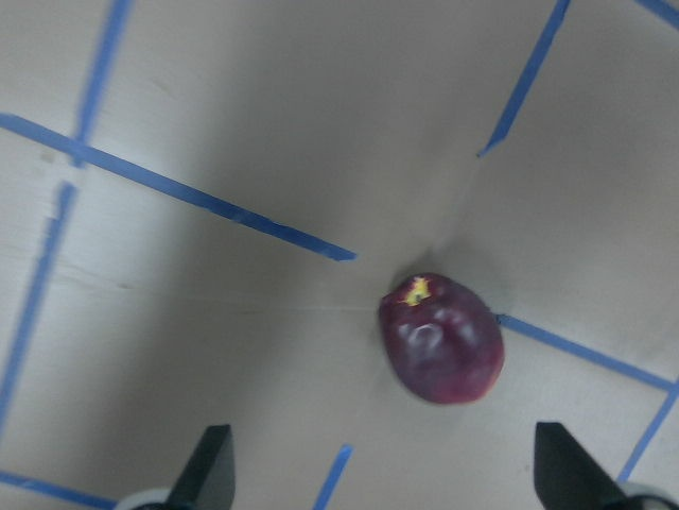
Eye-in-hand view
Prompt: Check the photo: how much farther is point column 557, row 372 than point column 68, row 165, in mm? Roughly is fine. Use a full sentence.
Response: How much farther point column 557, row 372 is than point column 68, row 165 from the camera: 88 millimetres.

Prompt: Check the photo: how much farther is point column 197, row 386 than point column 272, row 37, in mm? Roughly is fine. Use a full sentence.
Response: How much farther point column 197, row 386 is than point column 272, row 37 from the camera: 51 millimetres.

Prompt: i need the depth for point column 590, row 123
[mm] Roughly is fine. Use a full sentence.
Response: Along the camera's viewing axis, point column 590, row 123 is 341 millimetres out.

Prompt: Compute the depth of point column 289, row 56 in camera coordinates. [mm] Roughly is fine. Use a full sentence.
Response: In camera coordinates, point column 289, row 56 has a depth of 302 millimetres.

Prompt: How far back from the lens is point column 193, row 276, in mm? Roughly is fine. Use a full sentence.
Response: Point column 193, row 276 appears at a camera distance of 329 millimetres.

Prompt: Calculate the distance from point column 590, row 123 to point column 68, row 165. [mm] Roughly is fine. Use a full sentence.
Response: Between point column 590, row 123 and point column 68, row 165, the distance is 344 millimetres.

